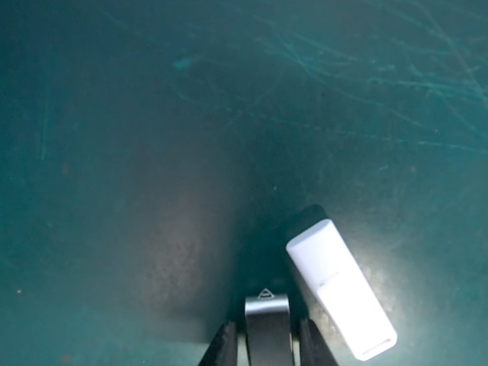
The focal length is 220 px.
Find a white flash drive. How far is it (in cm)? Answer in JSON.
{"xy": [324, 260], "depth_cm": 8.2}
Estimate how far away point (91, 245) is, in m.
0.09
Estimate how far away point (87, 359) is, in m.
0.10
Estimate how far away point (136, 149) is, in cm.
7.9
